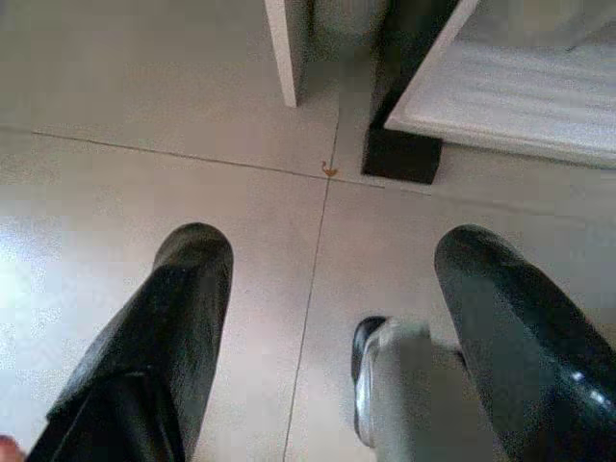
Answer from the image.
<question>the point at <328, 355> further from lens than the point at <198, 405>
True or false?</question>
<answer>True</answer>
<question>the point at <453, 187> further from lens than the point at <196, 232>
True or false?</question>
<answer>True</answer>
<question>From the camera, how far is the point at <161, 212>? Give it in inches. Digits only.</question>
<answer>23.6</answer>
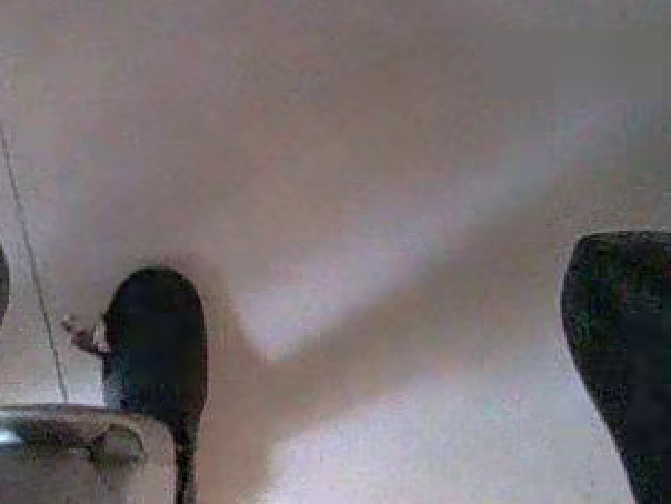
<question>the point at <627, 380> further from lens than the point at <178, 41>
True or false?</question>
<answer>False</answer>
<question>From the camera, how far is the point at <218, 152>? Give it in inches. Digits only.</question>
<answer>24.6</answer>
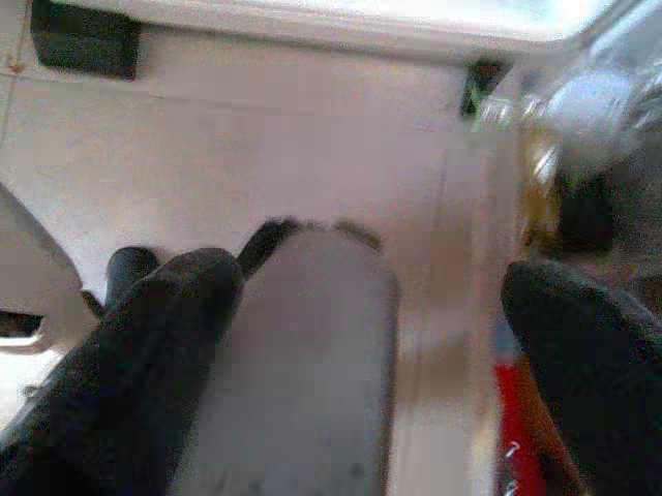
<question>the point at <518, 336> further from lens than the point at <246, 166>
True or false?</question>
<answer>False</answer>
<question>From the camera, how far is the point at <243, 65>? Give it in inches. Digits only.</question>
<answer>21.2</answer>
